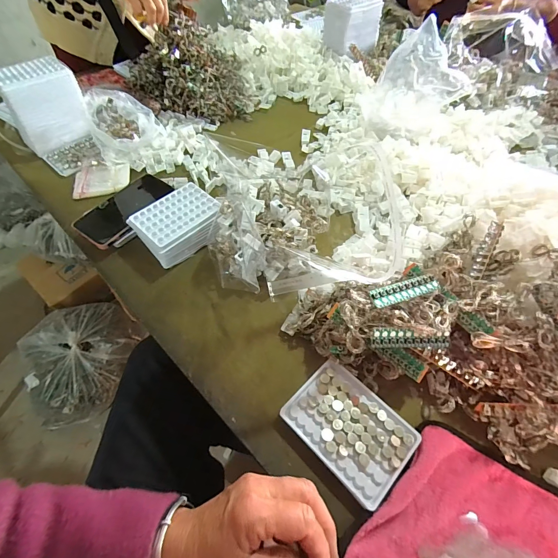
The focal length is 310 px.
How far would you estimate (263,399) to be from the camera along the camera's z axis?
0.381 meters

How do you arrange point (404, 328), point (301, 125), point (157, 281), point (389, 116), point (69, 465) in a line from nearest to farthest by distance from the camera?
1. point (404, 328)
2. point (157, 281)
3. point (389, 116)
4. point (301, 125)
5. point (69, 465)

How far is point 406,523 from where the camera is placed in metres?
0.308

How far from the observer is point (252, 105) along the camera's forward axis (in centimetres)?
77.8

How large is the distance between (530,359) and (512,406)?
0.188ft

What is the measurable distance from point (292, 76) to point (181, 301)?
68.7cm

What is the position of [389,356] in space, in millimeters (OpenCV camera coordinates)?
(128, 90, 365)

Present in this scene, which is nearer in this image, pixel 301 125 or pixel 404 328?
pixel 404 328

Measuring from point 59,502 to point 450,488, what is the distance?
368 mm

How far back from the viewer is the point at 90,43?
85.3 centimetres

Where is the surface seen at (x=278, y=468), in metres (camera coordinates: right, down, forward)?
(-0.001, 0.205, 0.340)

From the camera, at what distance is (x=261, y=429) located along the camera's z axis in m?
0.363

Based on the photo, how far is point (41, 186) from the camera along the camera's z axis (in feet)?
2.027

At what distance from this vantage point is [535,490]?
1.066 ft

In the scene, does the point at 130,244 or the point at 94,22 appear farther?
the point at 94,22

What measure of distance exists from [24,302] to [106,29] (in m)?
1.057

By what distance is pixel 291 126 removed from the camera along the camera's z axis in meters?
0.744

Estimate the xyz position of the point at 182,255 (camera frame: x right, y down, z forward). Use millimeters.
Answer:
(-152, -38, 496)

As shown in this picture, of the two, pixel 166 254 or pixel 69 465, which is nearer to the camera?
pixel 166 254

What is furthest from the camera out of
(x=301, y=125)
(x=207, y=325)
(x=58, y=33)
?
(x=58, y=33)

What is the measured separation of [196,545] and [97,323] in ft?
3.177

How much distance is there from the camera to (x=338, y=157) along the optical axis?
1.990 ft

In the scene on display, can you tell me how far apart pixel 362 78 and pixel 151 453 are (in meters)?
0.899
